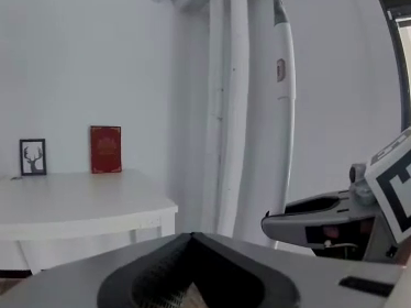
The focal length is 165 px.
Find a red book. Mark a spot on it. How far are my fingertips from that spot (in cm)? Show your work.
Where the fingertips would meet: pixel (199, 224), depth ≈ 11.0 cm
Red book: pixel (106, 150), depth ≈ 91.2 cm
Ahead = object depth - fingertip depth = 91.2 - 11.0 = 80.2 cm
Right of the fingertips ≈ -48.6 cm
Down from the fingertips ≈ -4.2 cm
Total distance = √(ahead² + right² + down²) = √(80.2² + (-48.6)² + (-4.2)²) = 93.9 cm
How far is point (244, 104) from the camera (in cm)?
76.2
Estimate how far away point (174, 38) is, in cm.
108.5
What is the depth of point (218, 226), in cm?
86.3
